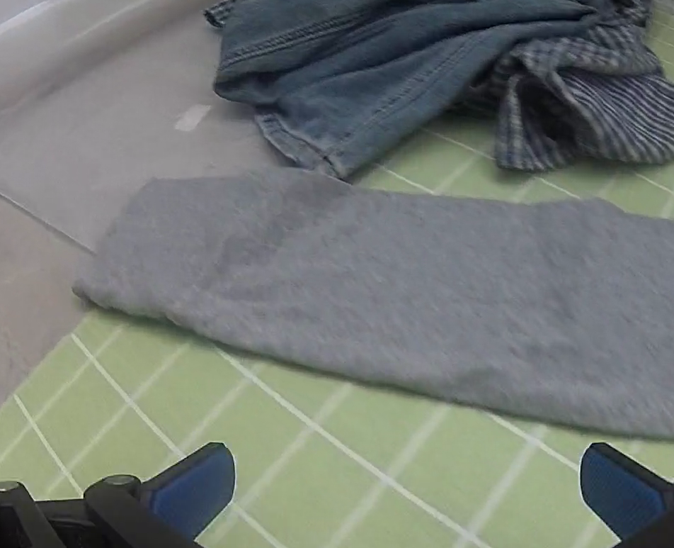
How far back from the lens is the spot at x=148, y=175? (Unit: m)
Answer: Maybe 0.335 metres.
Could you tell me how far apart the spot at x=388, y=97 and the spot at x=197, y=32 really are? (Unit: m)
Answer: That's roughly 0.274 metres.
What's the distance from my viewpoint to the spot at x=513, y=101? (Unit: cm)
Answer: It's about 27.1 centimetres away.
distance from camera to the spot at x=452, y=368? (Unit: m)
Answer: Its depth is about 0.214 metres.
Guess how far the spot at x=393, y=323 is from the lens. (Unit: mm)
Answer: That's 236 millimetres.
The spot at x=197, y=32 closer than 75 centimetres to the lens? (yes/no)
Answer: Yes.
